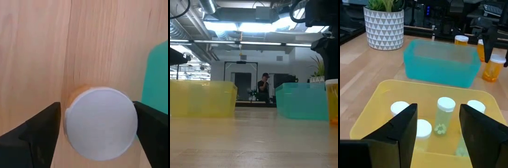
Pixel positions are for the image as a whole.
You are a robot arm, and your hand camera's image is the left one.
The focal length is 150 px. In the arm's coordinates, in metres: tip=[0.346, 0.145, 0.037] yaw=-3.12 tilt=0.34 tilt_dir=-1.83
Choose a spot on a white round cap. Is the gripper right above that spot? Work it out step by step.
White round cap: at (101, 122)
Where the gripper would land: (97, 109)
Error right in the image ≈ -0.002 m
Error up in the image ≈ -0.003 m
Image right, in the arm's axes = (cos(yaw), sin(yaw)) = (cos(-3.12), sin(-3.12)) = (-1.000, -0.022)
Image up, in the arm's axes = (-sin(yaw), cos(yaw)) = (0.022, -1.000)
Move = error right × image right + error up × image up = -0.002 × (-1.000, -0.022) + (-0.003) × (0.022, -1.000) = (0.002, 0.003) m
New position = tip + move = (0.346, 0.145) + (0.002, 0.003) = (0.348, 0.148) m
Length of the move = √(0.002² + 0.003²) = 0.004 m
Lined up (within 0.02 m)? 0.004 < 0.02, so yes
